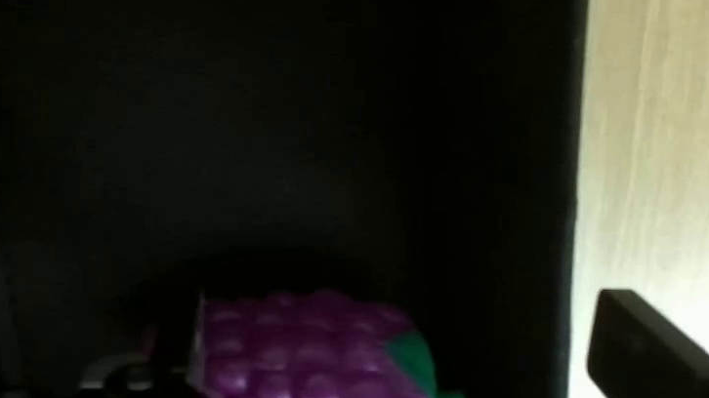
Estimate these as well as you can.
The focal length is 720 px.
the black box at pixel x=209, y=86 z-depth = 189 mm
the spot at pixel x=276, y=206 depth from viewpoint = 205 mm
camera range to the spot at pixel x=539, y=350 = 183 mm
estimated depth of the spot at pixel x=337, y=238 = 215 mm
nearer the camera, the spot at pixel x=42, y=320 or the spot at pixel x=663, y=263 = The spot at pixel x=42, y=320
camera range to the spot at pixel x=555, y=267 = 175 mm
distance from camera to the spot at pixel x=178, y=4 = 180 mm
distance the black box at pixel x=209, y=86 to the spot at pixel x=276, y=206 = 40 mm
